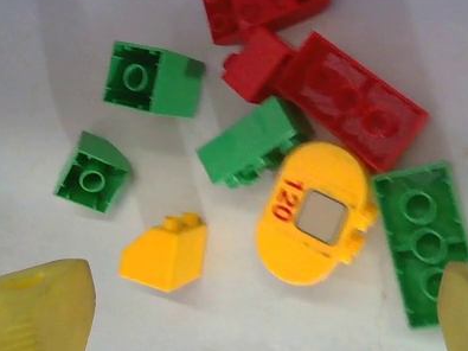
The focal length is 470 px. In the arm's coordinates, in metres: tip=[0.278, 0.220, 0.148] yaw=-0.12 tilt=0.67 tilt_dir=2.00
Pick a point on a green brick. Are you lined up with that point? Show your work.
Green brick: pixel (420, 206)
Where the gripper would land if it went straight down: (365, 220)
Gap right in the picture: about 0.022 m
Gap up in the picture: about 0.005 m
Picture right, in the arm's axes = (cos(yaw), sin(yaw)) = (cos(-0.12), sin(-0.12)) = (0.993, -0.120)
Picture up, in the arm's axes = (-sin(yaw), cos(yaw)) = (0.120, 0.993)
Move = gap right * picture right + gap up * picture up = 0.022 * (0.993, -0.120) + 0.005 * (0.120, 0.993) = (0.022, 0.002) m
Target = tip + move = (0.278, 0.220) + (0.022, 0.002) = (0.300, 0.222) m
Length of the move = sqrt(0.022^2 + 0.002^2) = 0.022 m
Lined up (within 0.02 m)? 0.022 >= 0.02, so no
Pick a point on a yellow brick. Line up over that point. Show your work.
Yellow brick: pixel (161, 260)
Where the gripper would land if it went straight down: (365, 220)
Gap right in the picture: about -0.099 m
Gap up in the picture: about -0.025 m
Picture right, in the arm's axes = (cos(yaw), sin(yaw)) = (cos(-0.12), sin(-0.12)) = (0.993, -0.120)
Picture up, in the arm's axes = (-sin(yaw), cos(yaw)) = (0.120, 0.993)
Move = gap right * picture right + gap up * picture up = -0.099 * (0.993, -0.120) + (-0.025) * (0.120, 0.993) = (-0.101, -0.013) m
Target = tip + move = (0.278, 0.220) + (-0.101, -0.013) = (0.177, 0.207) m
Length of the move = sqrt((-0.101)^2 + (-0.013)^2) = 0.102 m
Lined up already (within 0.02 m)? 0.102 >= 0.02, so no
